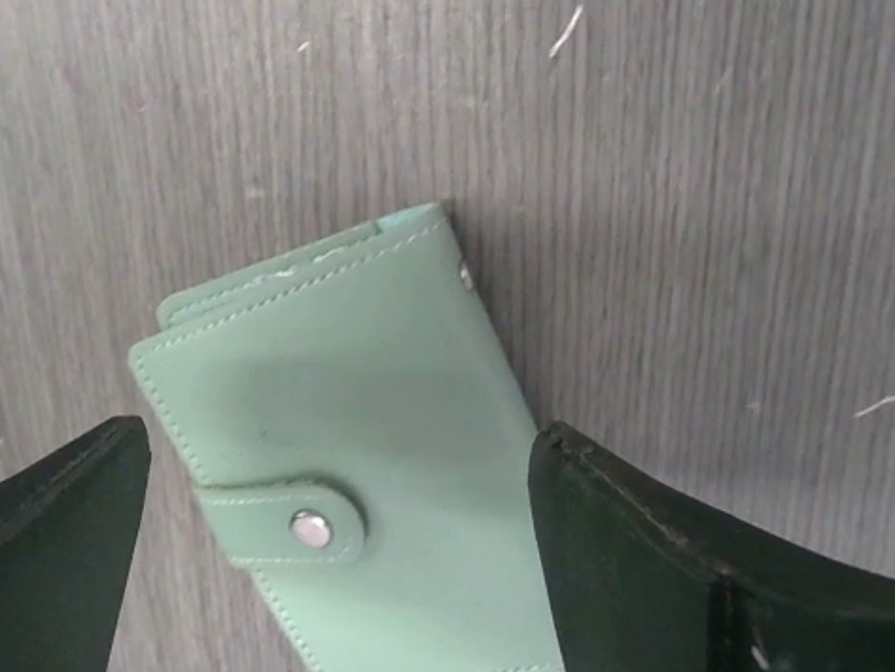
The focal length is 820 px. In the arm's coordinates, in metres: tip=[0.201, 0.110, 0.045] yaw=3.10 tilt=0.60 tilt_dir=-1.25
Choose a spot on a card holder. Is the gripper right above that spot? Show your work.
Card holder: pixel (320, 368)
Spot straight below the gripper: (358, 392)
Offset right in the image: about -0.008 m
Offset up in the image: about 0.005 m
Image right, in the arm's axes = (cos(yaw), sin(yaw)) = (cos(3.10), sin(3.10)) = (-0.999, 0.042)
Image up, in the arm's axes = (-sin(yaw), cos(yaw)) = (-0.042, -0.999)
Move = offset right * image right + offset up * image up = -0.008 * (-0.999, 0.042) + 0.005 * (-0.042, -0.999) = (0.008, -0.005) m
Goal = tip + move = (0.201, 0.110) + (0.008, -0.005) = (0.209, 0.105) m
Length of the move = sqrt(0.008^2 + (-0.005)^2) = 0.009 m
Lined up (within 0.02 m)? 0.009 < 0.02, so yes
